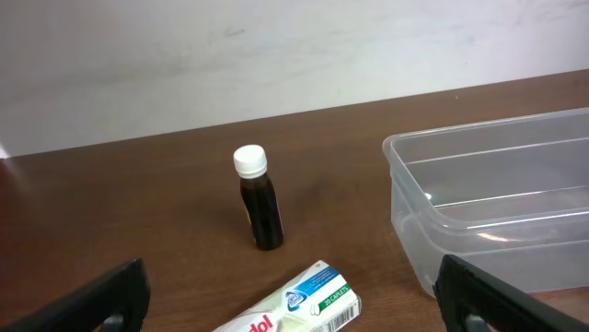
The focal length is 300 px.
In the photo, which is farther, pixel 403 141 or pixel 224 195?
pixel 224 195

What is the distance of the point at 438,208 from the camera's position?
1.123 feet

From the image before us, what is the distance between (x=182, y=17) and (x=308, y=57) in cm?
23.6

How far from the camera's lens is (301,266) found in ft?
0.989

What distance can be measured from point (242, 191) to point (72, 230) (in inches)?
10.66

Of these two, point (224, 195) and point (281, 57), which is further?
point (281, 57)

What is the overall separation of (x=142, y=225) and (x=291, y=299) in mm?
246

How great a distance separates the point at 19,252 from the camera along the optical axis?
0.367m

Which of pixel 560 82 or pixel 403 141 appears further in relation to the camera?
pixel 560 82

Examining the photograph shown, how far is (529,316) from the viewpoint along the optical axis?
6.0cm

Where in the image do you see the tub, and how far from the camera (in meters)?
[497, 203], 0.339 meters

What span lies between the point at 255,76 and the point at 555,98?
0.562 metres

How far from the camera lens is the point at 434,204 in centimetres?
34.1

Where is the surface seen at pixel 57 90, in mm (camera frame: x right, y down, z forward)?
(-455, -145, 565)

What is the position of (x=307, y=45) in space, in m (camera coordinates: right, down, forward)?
(0.023, -0.228, 0.563)

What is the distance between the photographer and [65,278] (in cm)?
32.3

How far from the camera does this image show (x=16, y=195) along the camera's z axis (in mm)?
481

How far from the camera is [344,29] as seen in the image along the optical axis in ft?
1.817
